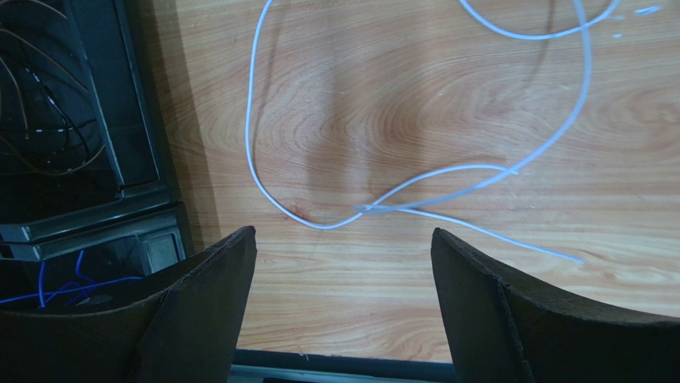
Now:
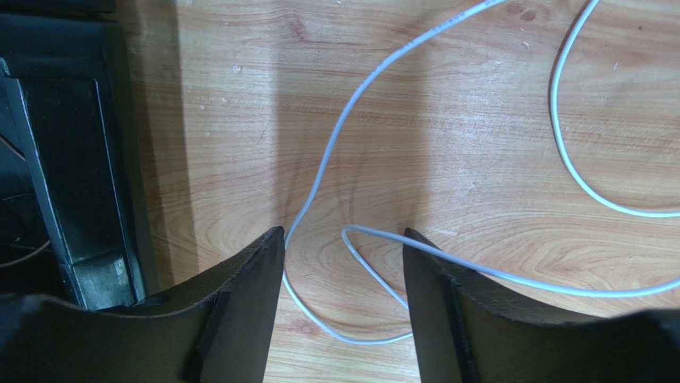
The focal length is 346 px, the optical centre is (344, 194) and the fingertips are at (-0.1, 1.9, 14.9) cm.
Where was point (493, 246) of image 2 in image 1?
[431, 100]
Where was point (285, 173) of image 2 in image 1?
[256, 67]
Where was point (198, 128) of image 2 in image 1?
[192, 44]
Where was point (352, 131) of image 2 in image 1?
[297, 20]
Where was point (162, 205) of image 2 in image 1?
[176, 115]
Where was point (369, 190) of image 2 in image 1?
[319, 68]
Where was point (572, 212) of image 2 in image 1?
[488, 53]
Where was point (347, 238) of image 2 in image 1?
[312, 116]
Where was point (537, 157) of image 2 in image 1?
[443, 8]
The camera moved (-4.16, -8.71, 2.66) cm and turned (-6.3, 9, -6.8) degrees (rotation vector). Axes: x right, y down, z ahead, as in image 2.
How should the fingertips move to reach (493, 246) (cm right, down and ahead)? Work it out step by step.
In image 1: (431, 100)
Lens distortion: small
Without the rotation = (431, 100) rotated by (6.3, -9, 6.8) degrees = (390, 69)
Parallax in y = 69 - 246 = -177 px
Pixels from centre = 69 - 194 = -125 px
Depth = (focal length * move down - pixels from centre * move ahead) / parallax = (346 * (-8.71) - (-125) * 2.66) / (-177) = (-3013.66 - (-332.5)) / (-177) = -2681.16 / (-177) = 15.1 cm
Right of the camera = (x - centre x) * depth / focal length = (493 - 344) * 15.1 / 346 = 6.5 cm
Down from the camera = (y - centre y) * depth / focal length = (246 - 194) * 15.1 / 346 = 2.3 cm
Offset = (right, down, depth) - fingertips = (6.5, 2.3, 15.1) - (-0.1, 1.9, 14.9) = (6.6, 0.4, 0.2) cm
Between the fingers? no
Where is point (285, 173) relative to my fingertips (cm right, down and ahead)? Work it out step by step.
In image 1: (256, 67)
Lens distortion: small
Without the rotation = (256, 67) rotated by (6.3, -9, 6.8) degrees = (209, -1)
Parallax in y = -1 - 173 = -174 px
Pixels from centre = -1 - 194 = -195 px
Depth = (focal length * move down - pixels from centre * move ahead) / parallax = (346 * (-8.71) - (-195) * 2.66) / (-174) = (-3013.66 - (-518.7)) / (-174) = -2494.96 / (-174) = 14.3 cm
Right of the camera = (x - centre x) * depth / focal length = (285 - 344) * 14.3 / 346 = -2.4 cm
Down from the camera = (y - centre y) * depth / focal length = (173 - 194) * 14.3 / 346 = -0.9 cm
Offset = (right, down, depth) - fingertips = (-2.4, -0.9, 14.3) - (-0.1, 1.9, 14.9) = (-2.3, -2.8, -0.6) cm
Between the fingers? no
